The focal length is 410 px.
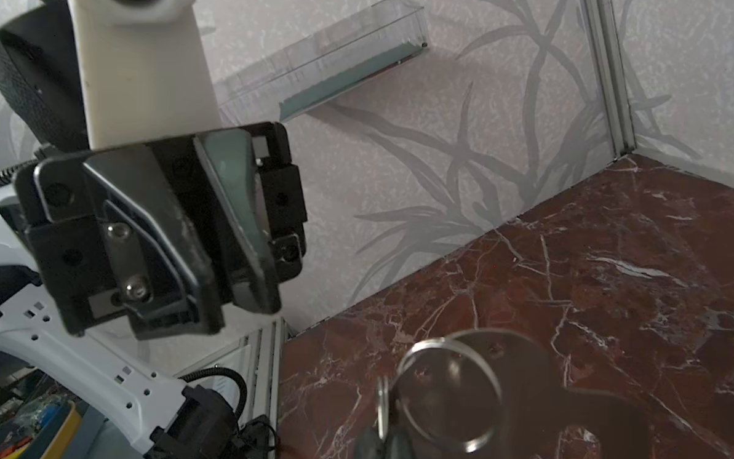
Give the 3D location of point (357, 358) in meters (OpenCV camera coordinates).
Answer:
(-0.014, 0.180, 0.639)

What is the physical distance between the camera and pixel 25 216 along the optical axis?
14.9 cm

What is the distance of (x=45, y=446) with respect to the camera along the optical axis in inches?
26.90

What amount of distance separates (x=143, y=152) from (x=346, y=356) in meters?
0.548

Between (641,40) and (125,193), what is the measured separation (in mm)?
770

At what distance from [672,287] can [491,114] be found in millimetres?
384

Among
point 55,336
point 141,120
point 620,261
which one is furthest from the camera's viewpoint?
point 620,261

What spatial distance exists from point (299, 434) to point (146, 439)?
0.664ft

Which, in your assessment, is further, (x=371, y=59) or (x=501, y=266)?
(x=501, y=266)

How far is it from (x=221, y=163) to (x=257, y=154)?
0.159ft

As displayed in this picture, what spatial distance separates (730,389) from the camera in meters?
0.376

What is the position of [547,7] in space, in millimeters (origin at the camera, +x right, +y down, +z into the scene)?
(305, -352, 676)

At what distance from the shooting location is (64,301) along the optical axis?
0.528 ft

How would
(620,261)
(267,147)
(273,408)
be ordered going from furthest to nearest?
(273,408)
(620,261)
(267,147)

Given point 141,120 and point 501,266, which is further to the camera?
point 501,266

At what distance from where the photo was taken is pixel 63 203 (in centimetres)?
14.7

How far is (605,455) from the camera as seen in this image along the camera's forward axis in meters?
0.384

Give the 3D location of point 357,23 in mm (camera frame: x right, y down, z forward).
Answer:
(-14, -297, 623)

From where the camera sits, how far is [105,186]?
0.135m

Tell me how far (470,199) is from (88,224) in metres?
0.705

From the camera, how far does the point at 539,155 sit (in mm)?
777

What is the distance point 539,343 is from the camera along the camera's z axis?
51.0cm
